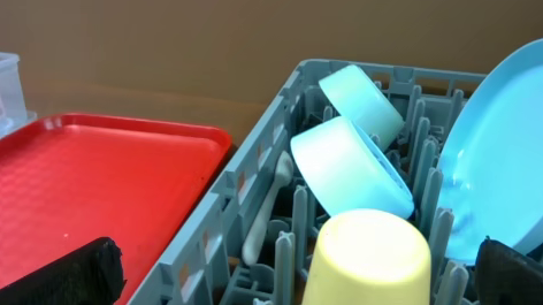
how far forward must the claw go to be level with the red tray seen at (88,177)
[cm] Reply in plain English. The along-axis distance from the fingertips to the red tray works out to 30 centimetres.
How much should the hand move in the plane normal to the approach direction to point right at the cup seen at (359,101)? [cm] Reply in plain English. In the end effector's frame, pointing the fingers straight at the cup seen at (359,101) calls for a shift of 6 centimetres right and 8 centimetres down.
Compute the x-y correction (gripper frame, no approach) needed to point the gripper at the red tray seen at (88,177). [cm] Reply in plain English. Aligning the claw with the red tray seen at (88,177) in the gripper's frame takes 25 centimetres left and 17 centimetres down.
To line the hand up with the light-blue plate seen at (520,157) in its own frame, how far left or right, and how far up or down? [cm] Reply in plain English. To center the light-blue plate seen at (520,157) on the tool axis, the gripper moves 18 centimetres right and 8 centimetres down.
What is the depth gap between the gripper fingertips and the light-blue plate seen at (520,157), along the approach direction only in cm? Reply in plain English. Only counting the approach direction, the light-blue plate is forward of the fingertip plane by 19 centimetres.
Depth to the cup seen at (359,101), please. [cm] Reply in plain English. The estimated depth of the cup seen at (359,101) from the camera is 40 centimetres.
